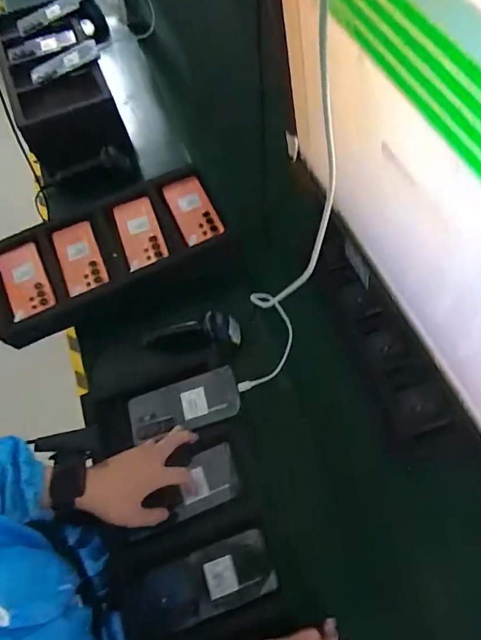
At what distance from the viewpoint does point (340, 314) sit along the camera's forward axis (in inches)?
32.60

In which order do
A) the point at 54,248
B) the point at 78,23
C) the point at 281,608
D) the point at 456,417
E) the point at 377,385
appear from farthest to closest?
the point at 78,23 → the point at 54,248 → the point at 377,385 → the point at 456,417 → the point at 281,608

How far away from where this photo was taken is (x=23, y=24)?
1231 millimetres

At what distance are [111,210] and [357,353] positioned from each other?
583 mm

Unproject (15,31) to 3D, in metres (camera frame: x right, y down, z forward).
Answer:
(-0.624, -0.800, 1.251)

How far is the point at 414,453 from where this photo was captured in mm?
626

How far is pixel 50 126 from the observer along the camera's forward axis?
1.064 meters

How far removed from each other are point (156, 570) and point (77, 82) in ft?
3.540

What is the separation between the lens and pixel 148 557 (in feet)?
1.831

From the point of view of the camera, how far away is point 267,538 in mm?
572

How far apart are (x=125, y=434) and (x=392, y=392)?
468 millimetres

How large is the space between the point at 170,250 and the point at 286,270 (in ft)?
0.754

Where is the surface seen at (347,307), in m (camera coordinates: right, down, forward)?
(0.207, -0.023, 0.829)

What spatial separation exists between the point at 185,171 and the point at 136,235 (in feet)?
0.606

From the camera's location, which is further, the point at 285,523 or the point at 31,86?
the point at 31,86

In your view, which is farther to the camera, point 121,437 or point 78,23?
point 78,23

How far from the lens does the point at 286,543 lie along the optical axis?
570mm

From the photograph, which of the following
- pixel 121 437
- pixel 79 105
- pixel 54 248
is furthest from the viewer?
pixel 79 105

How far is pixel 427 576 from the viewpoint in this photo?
550 mm

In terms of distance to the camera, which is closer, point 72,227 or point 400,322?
point 400,322

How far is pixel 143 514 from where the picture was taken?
52.2cm

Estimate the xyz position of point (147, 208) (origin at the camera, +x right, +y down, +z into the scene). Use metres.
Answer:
(-0.195, -0.234, 0.929)

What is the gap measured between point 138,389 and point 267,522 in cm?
27.5
